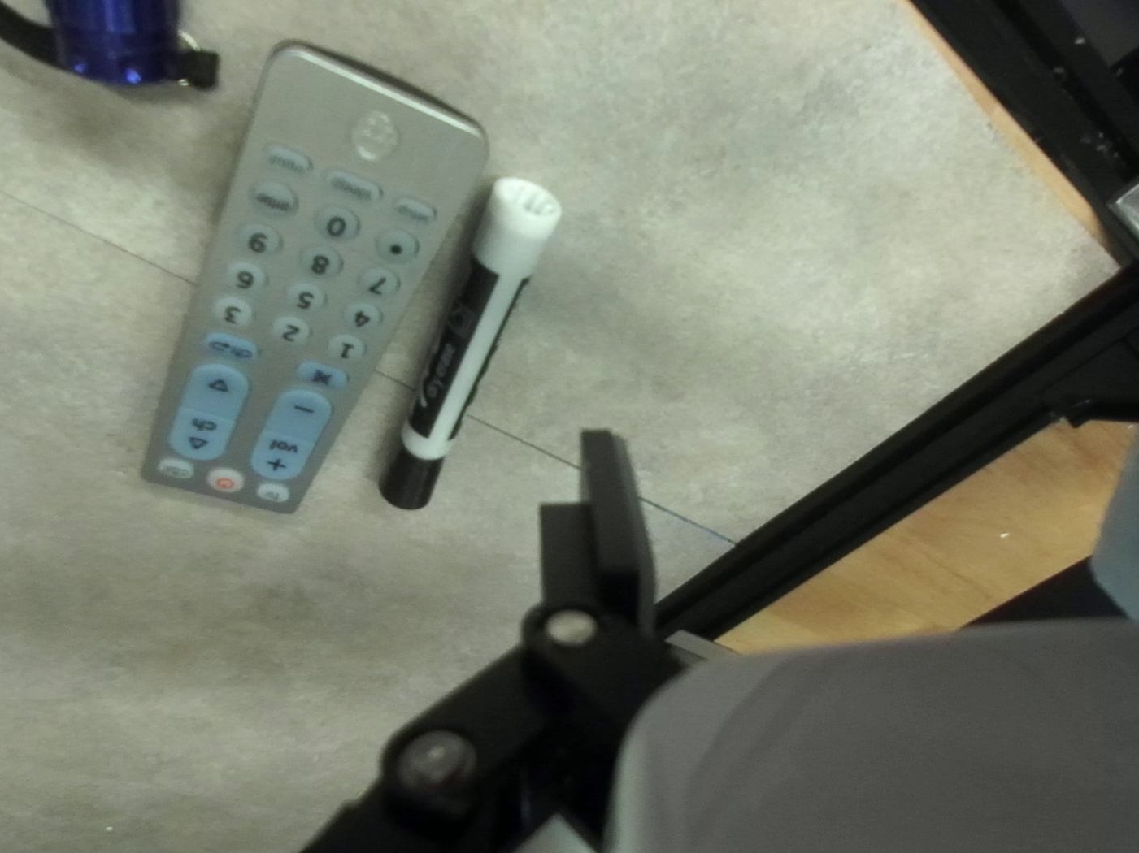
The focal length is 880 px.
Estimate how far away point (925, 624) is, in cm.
40.4
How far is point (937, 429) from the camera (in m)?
0.299
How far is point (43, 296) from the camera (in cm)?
24.0
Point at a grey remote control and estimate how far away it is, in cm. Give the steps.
Position in the image: (315, 276)
Endpoints: (206, 256), (401, 318)
Span in the image = sqrt((401 - 206)^2 + (318 - 256)^2) = 205 px
True span ≈ 4.8 cm
Depth = focal length * true span / span in the image = 880 * 4.8 / 205 = 20.6 cm
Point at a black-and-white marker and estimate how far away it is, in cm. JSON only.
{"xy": [469, 344], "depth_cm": 24.3}
